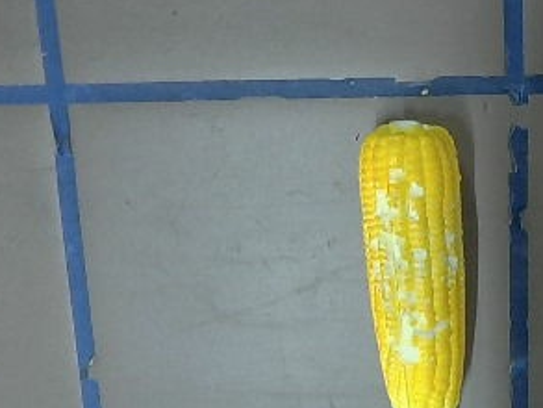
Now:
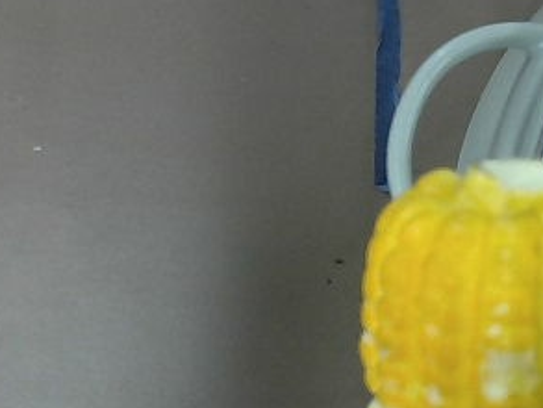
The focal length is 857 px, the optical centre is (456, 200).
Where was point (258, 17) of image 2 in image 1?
out of view
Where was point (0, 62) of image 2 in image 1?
out of view
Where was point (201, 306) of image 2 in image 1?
out of view
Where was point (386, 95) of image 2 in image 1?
out of view
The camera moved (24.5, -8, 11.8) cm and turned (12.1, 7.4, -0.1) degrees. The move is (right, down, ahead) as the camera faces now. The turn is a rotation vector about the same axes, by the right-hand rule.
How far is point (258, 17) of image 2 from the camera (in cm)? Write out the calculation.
Same point in image 1: out of view, so can't triangulate
Depth: about 34.0 cm
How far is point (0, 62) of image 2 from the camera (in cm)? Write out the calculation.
Same point in image 1: out of view, so can't triangulate
Depth: about 32.8 cm
